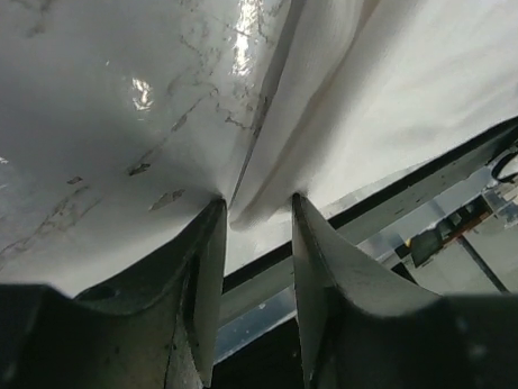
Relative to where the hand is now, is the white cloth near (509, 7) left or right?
right
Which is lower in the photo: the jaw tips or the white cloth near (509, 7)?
the jaw tips
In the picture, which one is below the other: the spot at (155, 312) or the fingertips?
the spot at (155, 312)
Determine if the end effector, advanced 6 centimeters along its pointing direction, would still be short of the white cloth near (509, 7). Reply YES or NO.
NO
